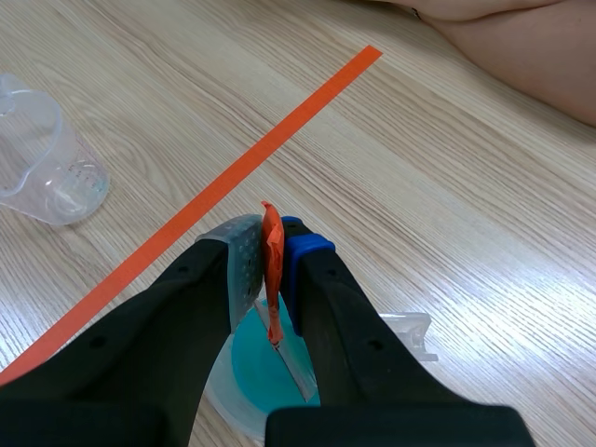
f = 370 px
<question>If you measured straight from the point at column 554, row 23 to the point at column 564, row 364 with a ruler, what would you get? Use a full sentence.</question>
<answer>The distance from the point at column 554, row 23 to the point at column 564, row 364 is 0.268 m.</answer>
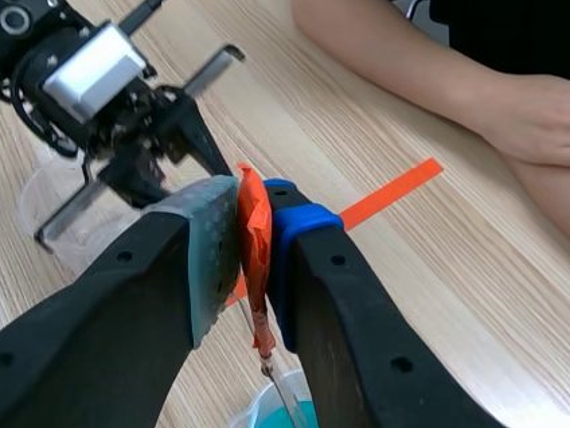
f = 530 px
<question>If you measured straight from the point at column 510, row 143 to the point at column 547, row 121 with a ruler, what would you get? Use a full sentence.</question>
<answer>The distance from the point at column 510, row 143 to the point at column 547, row 121 is 0.041 m.</answer>
